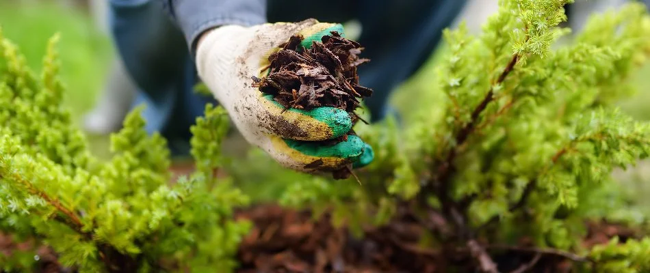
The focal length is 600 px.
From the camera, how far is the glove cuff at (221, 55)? It's about 586 millimetres away.
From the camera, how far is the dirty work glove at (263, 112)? It's about 524 millimetres away.
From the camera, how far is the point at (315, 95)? It's about 496 millimetres away.
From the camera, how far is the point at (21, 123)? It's about 642 millimetres away.
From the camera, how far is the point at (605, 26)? It's about 747 millimetres away.
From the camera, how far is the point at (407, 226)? It's about 824 millimetres away.
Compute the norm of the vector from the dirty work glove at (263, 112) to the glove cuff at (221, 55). Best guess: 97 millimetres.
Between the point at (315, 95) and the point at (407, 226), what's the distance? They're about 384 millimetres apart.
